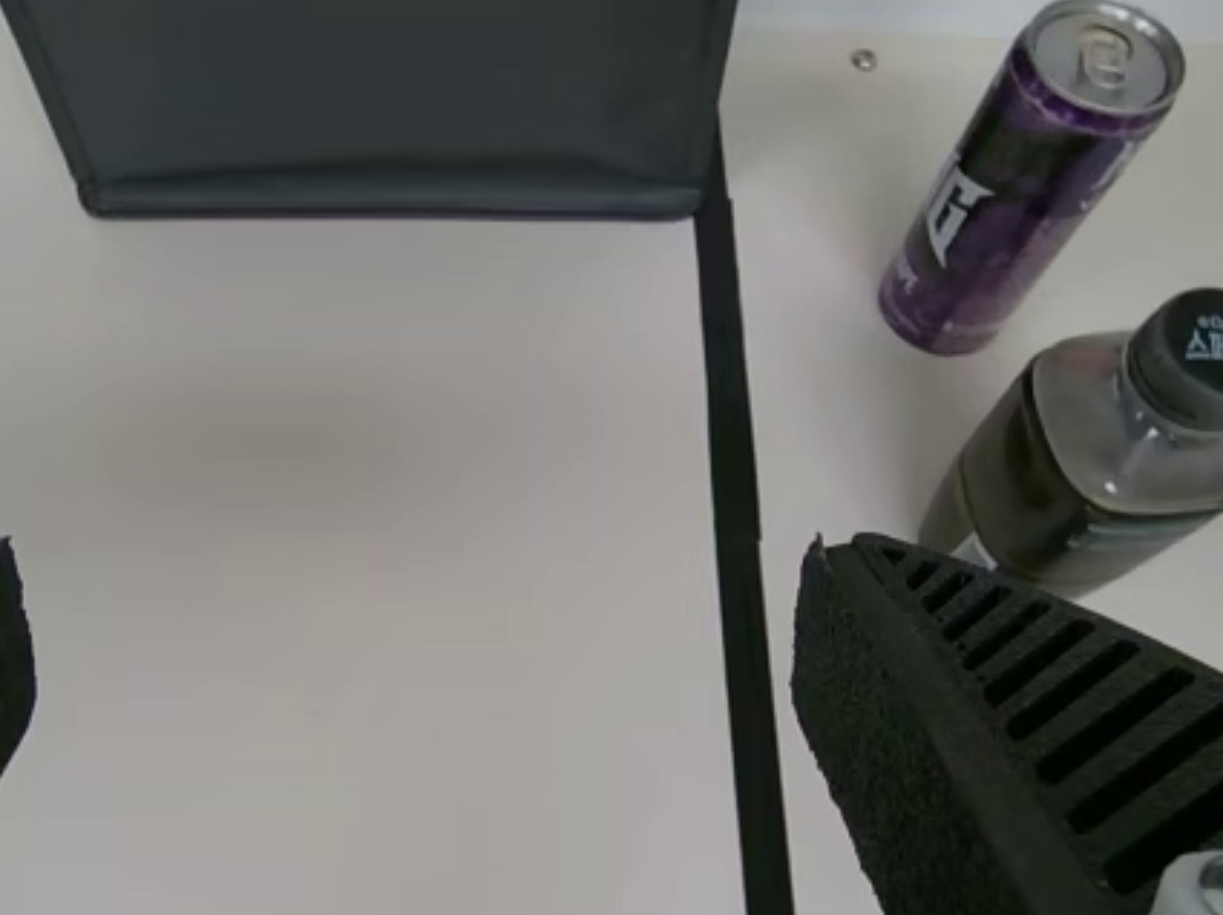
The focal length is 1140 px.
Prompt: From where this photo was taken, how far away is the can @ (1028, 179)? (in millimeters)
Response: The z-distance from the camera to the can @ (1028, 179) is 408 mm.

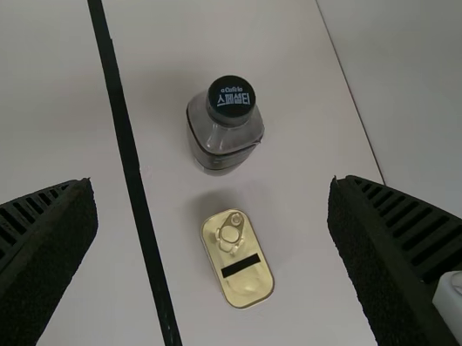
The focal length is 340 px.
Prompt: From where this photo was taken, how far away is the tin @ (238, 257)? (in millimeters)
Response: The z-distance from the camera to the tin @ (238, 257) is 362 mm.

